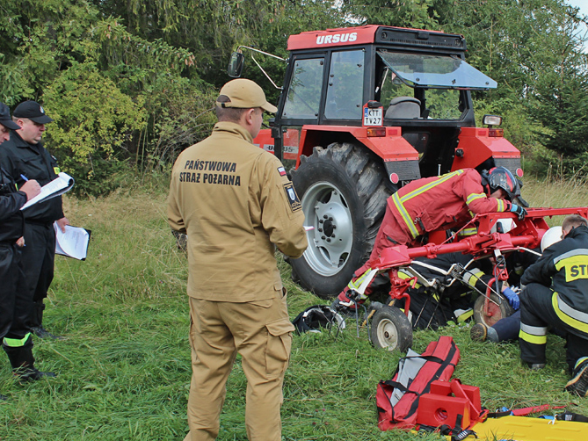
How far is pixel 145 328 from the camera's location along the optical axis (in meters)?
4.81

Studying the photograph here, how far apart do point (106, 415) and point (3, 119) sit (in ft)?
5.94

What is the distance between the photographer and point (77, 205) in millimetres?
8656

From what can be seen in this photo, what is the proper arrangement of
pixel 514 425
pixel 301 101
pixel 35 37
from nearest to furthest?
pixel 514 425
pixel 301 101
pixel 35 37

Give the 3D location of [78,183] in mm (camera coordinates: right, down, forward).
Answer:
(-3603, -623, 10302)

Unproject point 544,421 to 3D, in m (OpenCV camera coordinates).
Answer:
(1.27, 1.02, 3.11)

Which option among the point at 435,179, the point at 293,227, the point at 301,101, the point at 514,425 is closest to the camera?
the point at 293,227

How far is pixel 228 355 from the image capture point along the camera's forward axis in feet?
9.13

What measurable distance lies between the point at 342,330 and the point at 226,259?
2.26 metres

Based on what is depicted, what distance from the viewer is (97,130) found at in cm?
1002

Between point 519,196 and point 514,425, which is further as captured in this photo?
point 519,196

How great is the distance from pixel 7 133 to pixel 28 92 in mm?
6167

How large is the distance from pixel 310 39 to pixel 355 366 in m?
3.41

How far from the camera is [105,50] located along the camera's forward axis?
33.3 ft

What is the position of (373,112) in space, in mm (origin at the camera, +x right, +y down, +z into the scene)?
(693, -943, 5448)

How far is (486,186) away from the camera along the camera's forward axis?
17.4ft

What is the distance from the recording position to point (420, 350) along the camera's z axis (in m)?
4.39

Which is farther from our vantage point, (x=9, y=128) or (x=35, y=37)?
(x=35, y=37)

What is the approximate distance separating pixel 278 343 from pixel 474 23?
13.9 m

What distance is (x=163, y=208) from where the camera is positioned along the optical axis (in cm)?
825

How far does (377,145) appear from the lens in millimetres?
5288

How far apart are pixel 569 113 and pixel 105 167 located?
25.8 feet

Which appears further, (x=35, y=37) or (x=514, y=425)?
(x=35, y=37)
